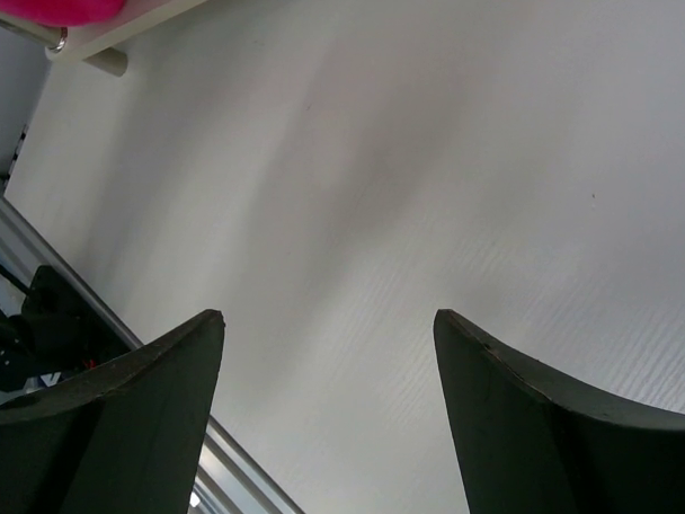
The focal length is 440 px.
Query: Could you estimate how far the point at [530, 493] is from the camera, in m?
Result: It's roughly 0.078 m from the lens.
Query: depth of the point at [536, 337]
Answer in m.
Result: Roughly 0.278 m from the viewpoint.
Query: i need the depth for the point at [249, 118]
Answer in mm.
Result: 381 mm from the camera.
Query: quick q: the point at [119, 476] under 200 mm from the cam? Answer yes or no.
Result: Yes
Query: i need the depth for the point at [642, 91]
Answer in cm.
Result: The point at [642, 91] sits about 25.7 cm away.
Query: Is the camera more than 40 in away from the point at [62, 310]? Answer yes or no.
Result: No
